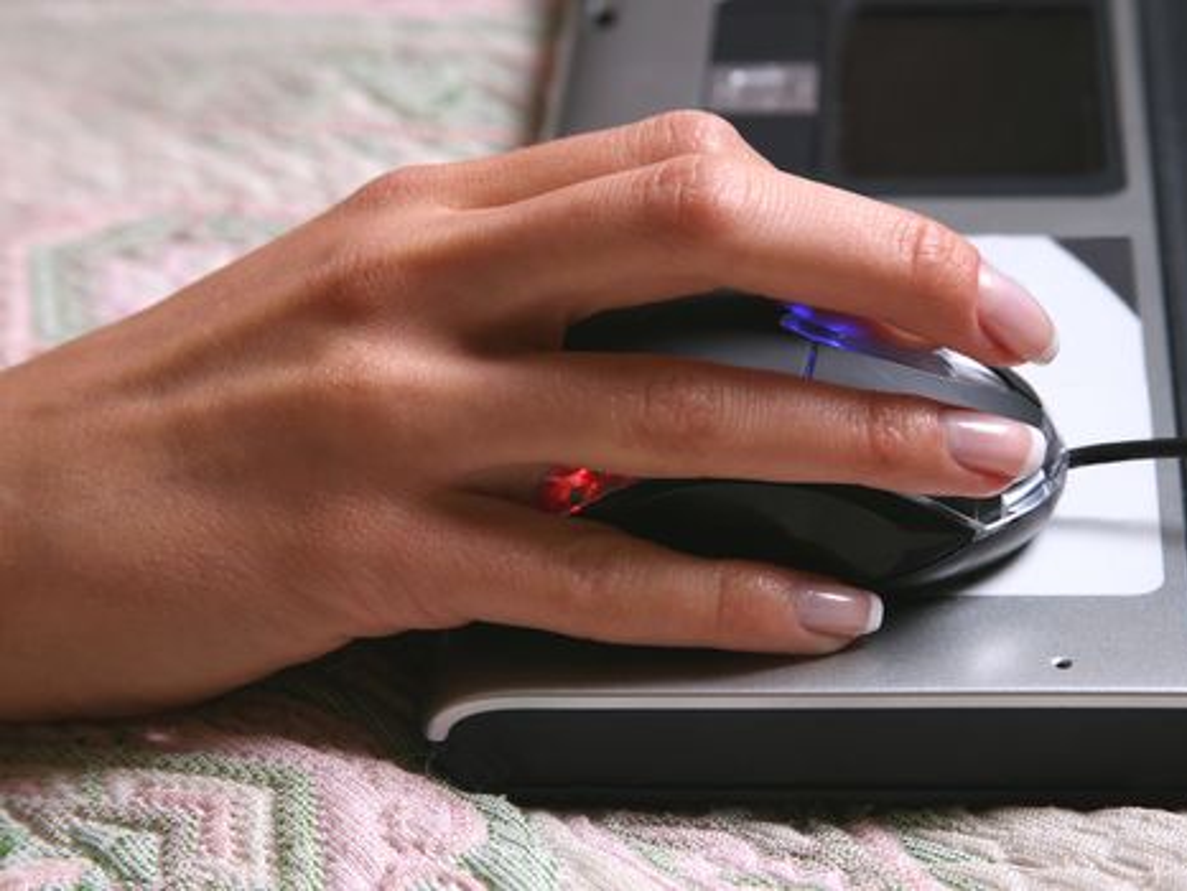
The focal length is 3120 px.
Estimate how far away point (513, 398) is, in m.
0.470
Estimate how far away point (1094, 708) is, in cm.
47.7
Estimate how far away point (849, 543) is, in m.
0.482
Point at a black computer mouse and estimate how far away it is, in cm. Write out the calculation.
Position in the image: (824, 510)
Edges: (569, 347), (1048, 515)
Size in the image = √((1048 − 569)² + (515 − 347)²) = 508 px
Actual size ≈ 7.8 cm
Depth = focal length × actual size / size in the image = 3120 × 7.8 / 508 = 47.9 cm
